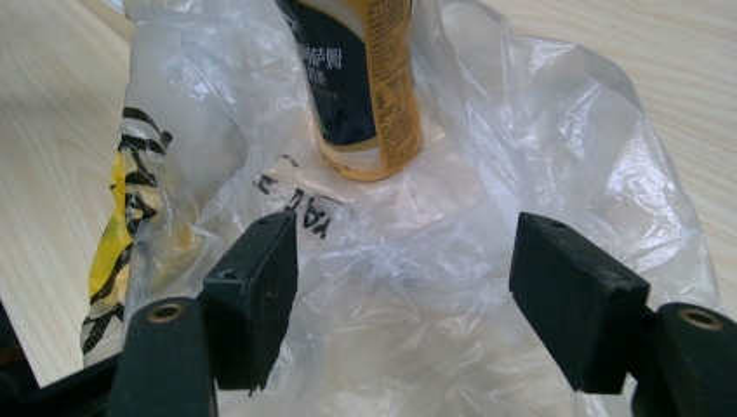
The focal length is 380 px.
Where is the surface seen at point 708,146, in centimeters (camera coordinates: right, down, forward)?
(18.0, -3.3, 19.9)

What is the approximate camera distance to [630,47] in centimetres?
24.3

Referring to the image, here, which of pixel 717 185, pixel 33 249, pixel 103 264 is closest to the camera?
pixel 103 264

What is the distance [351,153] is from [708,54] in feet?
0.76

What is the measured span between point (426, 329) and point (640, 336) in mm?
94

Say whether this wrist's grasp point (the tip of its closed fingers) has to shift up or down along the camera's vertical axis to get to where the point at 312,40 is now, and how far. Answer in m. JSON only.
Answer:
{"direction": "up", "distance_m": 0.070}

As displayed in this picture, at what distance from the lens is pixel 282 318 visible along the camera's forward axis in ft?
0.27

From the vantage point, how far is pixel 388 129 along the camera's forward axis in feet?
0.59

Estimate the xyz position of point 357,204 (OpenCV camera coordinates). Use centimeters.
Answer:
(-0.5, -0.2, 18.8)

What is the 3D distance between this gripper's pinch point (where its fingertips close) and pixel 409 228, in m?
0.06

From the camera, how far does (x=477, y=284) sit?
0.519ft

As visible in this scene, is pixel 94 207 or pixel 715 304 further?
pixel 94 207

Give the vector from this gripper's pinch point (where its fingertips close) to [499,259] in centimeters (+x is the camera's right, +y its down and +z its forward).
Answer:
(4.7, 1.5, 4.9)

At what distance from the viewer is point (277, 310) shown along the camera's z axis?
0.262ft

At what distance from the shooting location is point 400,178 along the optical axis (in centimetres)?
19.8

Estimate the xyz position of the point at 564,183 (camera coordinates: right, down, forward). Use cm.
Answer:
(8.8, -1.1, 16.9)

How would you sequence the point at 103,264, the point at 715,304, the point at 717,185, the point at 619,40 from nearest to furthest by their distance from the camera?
the point at 715,304, the point at 103,264, the point at 717,185, the point at 619,40

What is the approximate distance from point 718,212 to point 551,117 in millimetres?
91

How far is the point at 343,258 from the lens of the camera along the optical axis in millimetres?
177

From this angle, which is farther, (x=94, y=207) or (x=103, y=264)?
(x=94, y=207)

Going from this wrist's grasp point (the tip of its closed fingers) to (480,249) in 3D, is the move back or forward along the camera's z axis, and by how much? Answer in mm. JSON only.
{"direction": "forward", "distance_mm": 53}

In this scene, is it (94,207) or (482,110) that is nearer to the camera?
(482,110)

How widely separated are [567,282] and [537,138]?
0.406ft

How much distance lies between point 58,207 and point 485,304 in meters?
0.25

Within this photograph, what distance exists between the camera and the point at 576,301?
73 millimetres

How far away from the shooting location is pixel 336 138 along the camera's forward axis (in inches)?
7.34

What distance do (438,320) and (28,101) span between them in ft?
1.12
